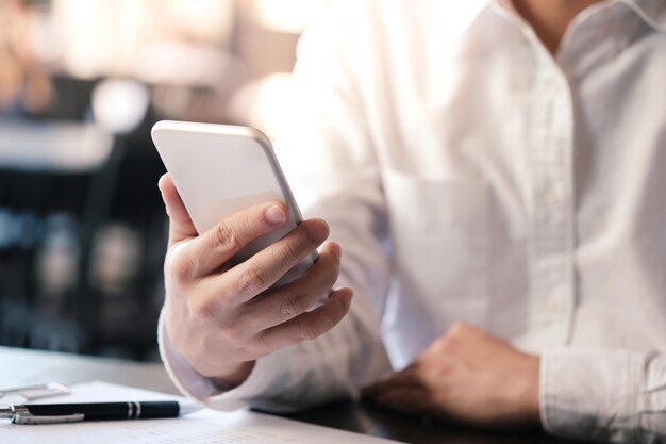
**The pen clip @ 33,418: how wide? Use a full sentence.**
The span of the pen clip @ 33,418 from edge to edge is 0.4 cm.

**The pen clip @ 33,418, length end to end? Use a full sentence.**
At full length, the pen clip @ 33,418 measures close to 4.0 cm.

